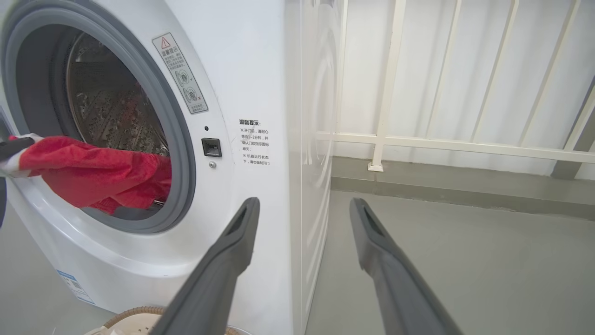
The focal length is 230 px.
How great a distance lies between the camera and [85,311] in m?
0.580

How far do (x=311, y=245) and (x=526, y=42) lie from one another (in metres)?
1.183

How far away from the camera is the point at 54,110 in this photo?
381 mm

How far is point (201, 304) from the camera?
0.062m

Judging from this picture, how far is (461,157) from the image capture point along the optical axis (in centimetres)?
114.8

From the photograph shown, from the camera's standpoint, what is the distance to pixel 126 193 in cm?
33.4

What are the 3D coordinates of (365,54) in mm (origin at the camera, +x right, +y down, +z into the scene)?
(314, -592, 1016)

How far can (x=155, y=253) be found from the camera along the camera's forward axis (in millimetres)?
403

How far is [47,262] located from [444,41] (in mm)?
1732

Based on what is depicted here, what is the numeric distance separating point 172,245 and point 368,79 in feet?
3.458

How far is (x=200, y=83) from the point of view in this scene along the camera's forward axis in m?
0.238

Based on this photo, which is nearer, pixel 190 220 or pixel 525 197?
pixel 190 220

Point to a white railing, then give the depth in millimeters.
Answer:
[390,93], 967 millimeters

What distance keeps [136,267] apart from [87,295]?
0.932ft

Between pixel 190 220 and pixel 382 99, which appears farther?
pixel 382 99

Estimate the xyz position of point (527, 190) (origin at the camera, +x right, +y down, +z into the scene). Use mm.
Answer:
(1015, 21, 954)

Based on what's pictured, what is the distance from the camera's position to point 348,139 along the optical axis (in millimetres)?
1138

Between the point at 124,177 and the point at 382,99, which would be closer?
the point at 124,177
